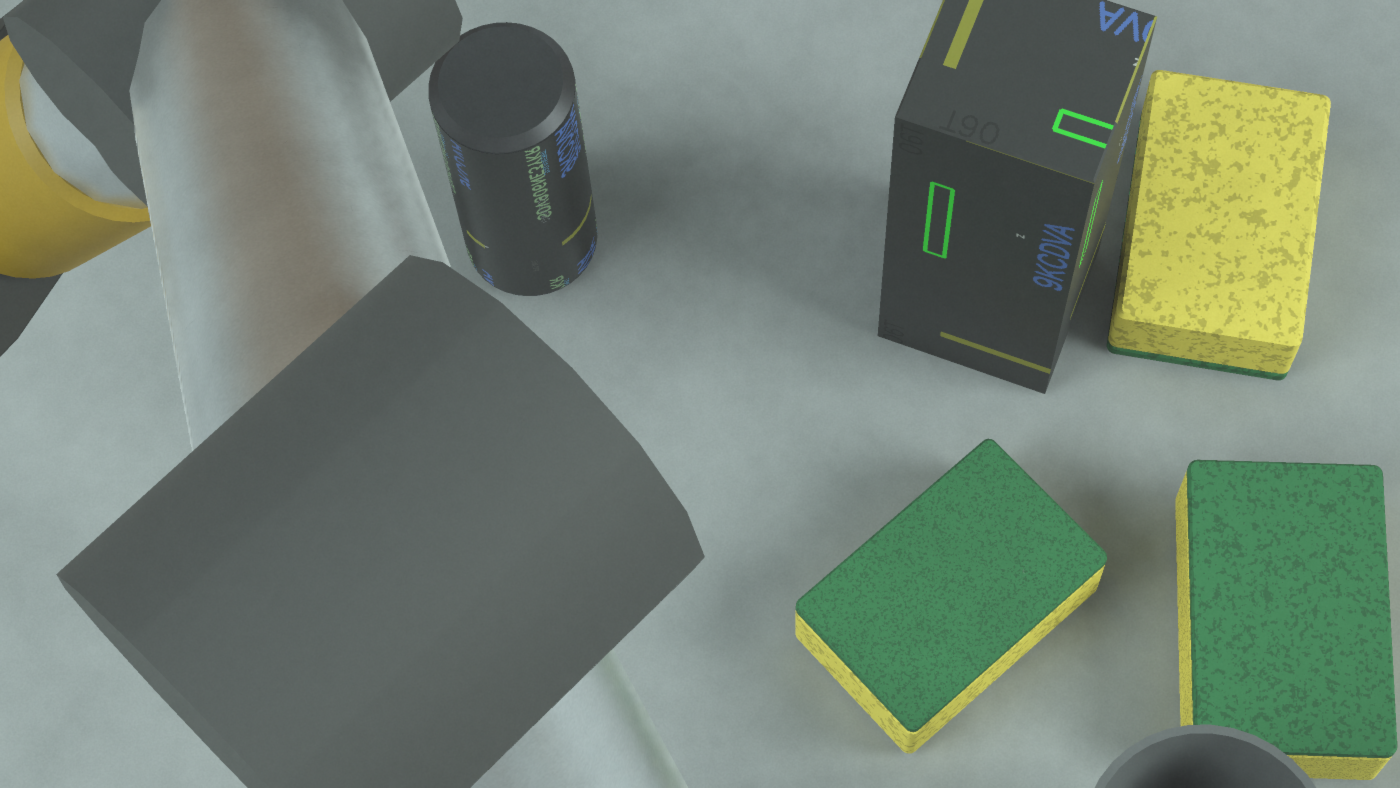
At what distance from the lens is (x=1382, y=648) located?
3.273 feet

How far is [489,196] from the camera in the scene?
3.334 ft

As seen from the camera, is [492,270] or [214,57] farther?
[492,270]

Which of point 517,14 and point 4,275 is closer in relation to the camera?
point 4,275

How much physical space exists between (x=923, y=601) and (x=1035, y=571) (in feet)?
0.141

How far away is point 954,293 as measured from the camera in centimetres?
102.7

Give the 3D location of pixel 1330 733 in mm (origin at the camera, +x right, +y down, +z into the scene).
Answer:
(226, 122, 987)

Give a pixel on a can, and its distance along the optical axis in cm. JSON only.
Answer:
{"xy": [515, 157], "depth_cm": 98.6}

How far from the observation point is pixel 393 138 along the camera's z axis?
0.605 m

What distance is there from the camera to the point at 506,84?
98.7 cm

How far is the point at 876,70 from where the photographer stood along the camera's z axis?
1136mm

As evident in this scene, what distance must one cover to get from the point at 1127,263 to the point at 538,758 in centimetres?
59.8

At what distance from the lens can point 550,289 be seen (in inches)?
43.11

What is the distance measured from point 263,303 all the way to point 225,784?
0.544 meters

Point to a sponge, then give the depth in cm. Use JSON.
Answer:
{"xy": [1220, 225], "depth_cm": 106.4}

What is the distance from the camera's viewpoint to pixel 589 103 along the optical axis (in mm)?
1134

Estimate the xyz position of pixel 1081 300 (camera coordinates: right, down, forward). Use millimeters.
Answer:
(152, -37, 1095)

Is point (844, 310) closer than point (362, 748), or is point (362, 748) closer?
point (362, 748)
